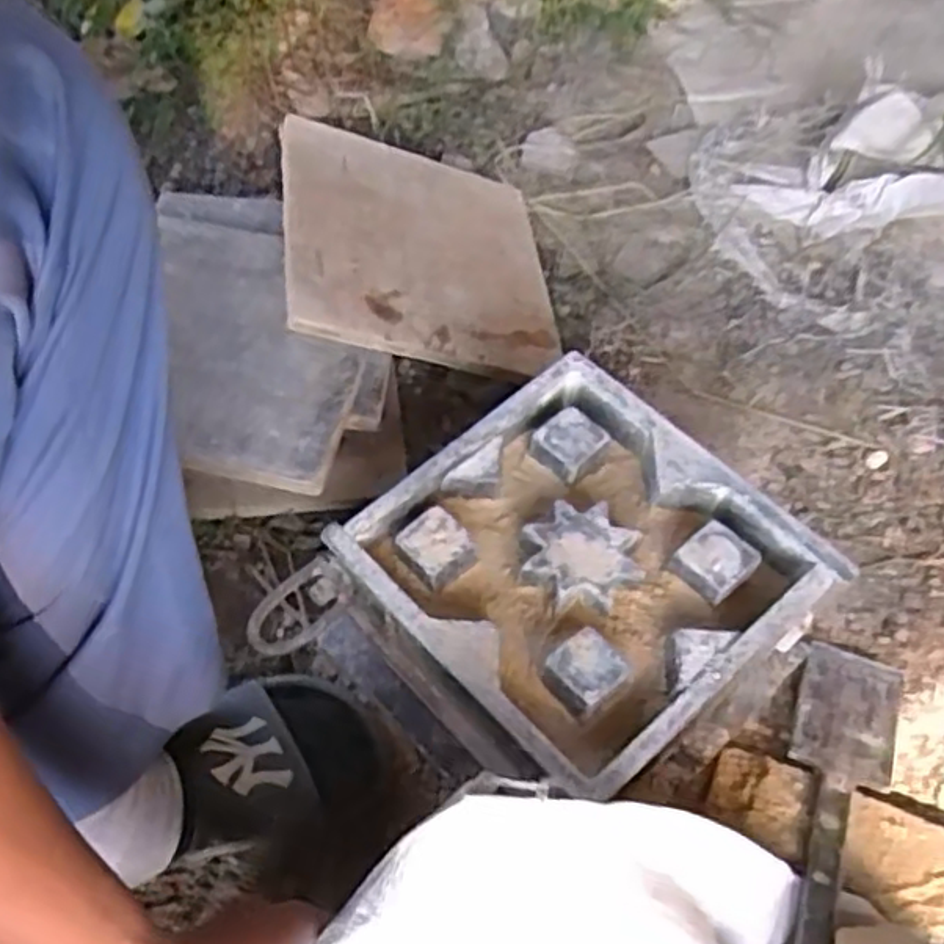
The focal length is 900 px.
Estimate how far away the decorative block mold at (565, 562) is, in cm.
57.2
